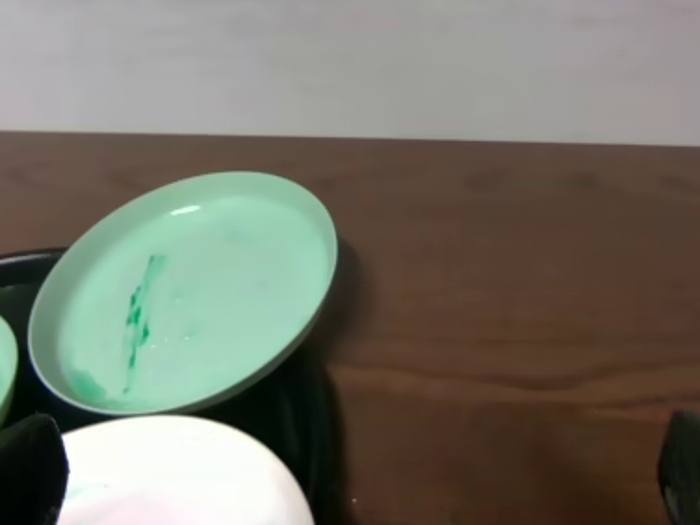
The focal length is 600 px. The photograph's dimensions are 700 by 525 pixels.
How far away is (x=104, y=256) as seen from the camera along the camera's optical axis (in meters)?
0.390

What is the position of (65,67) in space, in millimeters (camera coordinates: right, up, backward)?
(-295, 202, -617)

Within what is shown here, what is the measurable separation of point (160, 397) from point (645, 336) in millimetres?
274

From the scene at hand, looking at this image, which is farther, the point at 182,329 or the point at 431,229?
the point at 431,229

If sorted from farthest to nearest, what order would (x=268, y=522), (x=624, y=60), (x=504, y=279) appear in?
1. (x=624, y=60)
2. (x=504, y=279)
3. (x=268, y=522)

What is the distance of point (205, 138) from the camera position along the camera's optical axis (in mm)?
632

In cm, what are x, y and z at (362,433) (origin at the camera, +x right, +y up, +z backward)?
(0.7, -8.5, -30.4)

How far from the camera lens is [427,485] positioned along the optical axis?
10.90 inches

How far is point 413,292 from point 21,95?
509 mm

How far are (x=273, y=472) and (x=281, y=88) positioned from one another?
43.4 centimetres

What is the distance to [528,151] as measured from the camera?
22.52 inches

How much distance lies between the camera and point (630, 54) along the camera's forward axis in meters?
0.528

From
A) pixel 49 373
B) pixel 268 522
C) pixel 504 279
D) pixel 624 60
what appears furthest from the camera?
pixel 624 60

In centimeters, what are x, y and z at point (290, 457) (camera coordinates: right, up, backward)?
(-2.8, -9.2, -28.6)

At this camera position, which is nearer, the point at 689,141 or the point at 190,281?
the point at 190,281

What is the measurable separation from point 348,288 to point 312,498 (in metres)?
0.164

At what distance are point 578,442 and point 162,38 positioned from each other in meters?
0.514

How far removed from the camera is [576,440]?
293 mm

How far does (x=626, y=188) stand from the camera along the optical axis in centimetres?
50.4

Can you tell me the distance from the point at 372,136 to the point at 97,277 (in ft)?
1.052

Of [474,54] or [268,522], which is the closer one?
[268,522]

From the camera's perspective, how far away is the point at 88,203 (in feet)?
1.714

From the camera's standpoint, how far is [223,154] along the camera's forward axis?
59.4cm
